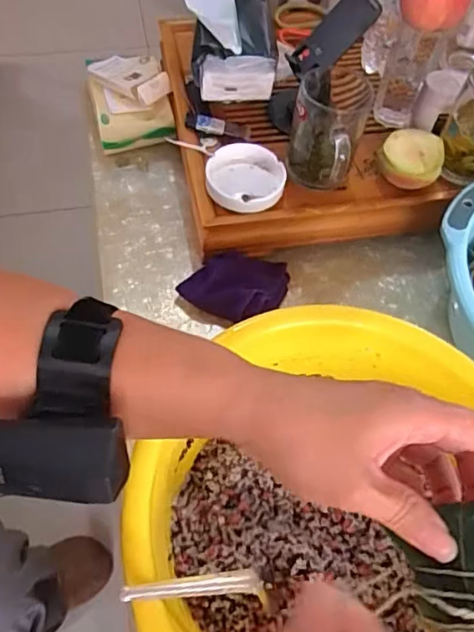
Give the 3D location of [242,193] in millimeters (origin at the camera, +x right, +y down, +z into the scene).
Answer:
(5, -138, 589)

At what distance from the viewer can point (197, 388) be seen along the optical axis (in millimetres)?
267

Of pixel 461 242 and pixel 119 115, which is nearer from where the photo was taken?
pixel 461 242

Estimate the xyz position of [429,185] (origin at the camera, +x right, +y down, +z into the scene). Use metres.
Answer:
(0.219, -0.152, 0.609)

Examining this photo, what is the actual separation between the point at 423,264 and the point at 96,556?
63.2 centimetres

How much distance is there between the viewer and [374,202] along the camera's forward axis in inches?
23.54

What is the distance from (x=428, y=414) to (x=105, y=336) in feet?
0.522

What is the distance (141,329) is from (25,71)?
1.419 metres

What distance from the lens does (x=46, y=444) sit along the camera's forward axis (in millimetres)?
245

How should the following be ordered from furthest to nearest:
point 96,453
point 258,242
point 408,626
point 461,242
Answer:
point 258,242 > point 461,242 > point 408,626 > point 96,453

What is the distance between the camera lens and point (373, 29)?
0.675 meters

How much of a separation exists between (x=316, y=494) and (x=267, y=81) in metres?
0.513

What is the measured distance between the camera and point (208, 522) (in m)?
0.473

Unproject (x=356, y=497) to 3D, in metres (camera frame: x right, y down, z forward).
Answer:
(0.054, 0.080, 0.255)

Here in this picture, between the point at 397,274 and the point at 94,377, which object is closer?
the point at 94,377

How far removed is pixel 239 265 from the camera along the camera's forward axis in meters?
0.589

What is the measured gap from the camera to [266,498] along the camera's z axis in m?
0.482

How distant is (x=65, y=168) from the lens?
1460mm

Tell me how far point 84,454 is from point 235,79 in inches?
20.02

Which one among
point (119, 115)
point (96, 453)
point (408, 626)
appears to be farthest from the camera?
point (119, 115)

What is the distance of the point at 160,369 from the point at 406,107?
553 mm

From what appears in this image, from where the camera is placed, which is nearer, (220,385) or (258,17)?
(220,385)

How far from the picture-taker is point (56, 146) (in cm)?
145.0
